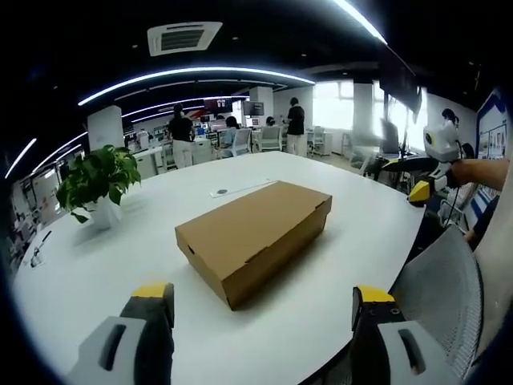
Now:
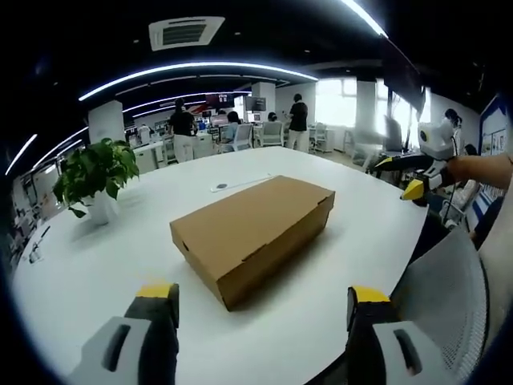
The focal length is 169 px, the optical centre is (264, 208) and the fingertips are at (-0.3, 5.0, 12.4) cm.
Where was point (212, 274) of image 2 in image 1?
[218, 275]
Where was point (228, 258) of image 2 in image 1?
[231, 260]
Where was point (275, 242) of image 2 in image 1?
[275, 245]
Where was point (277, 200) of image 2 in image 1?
[277, 205]
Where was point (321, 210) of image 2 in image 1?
[319, 214]
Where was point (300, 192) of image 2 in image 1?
[299, 197]
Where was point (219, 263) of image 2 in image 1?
[223, 265]
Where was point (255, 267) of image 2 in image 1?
[257, 268]
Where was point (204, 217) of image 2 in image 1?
[208, 222]
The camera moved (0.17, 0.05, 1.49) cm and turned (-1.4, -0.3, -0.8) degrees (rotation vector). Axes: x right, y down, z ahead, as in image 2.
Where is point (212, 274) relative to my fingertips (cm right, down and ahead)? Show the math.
Same point in image 1: (218, 275)
Lens distortion: small
Corrected for the turn = (218, 275) rotated by (1.4, 0.3, 0.8) degrees = (218, 270)
Parallax in x = 218 - 212 = 6 px, too small to triangulate
Depth by eye ≈ 17.5 cm
Right of the camera ≈ -5.9 cm
Down from the camera ≈ 7.4 cm
From the fingertips = (right, down, depth) - fingertips = (-5.9, 7.4, 17.5) - (-0.3, 5.0, 12.4) = (-5.6, 2.4, 5.1) cm
Between the fingers? no
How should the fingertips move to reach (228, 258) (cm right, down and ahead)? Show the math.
Same point in image 1: (231, 260)
Lens distortion: small
Corrected for the turn = (231, 260) rotated by (1.4, 0.3, 0.8) degrees = (231, 255)
Parallax in x = 231 - 228 = 3 px, too small to triangulate
Depth by eye ≈ 19.7 cm
Right of the camera ≈ -4.4 cm
Down from the camera ≈ 6.0 cm
From the fingertips = (right, down, depth) - fingertips = (-4.4, 6.0, 19.7) - (-0.3, 5.0, 12.4) = (-4.1, 1.0, 7.3) cm
Between the fingers? no
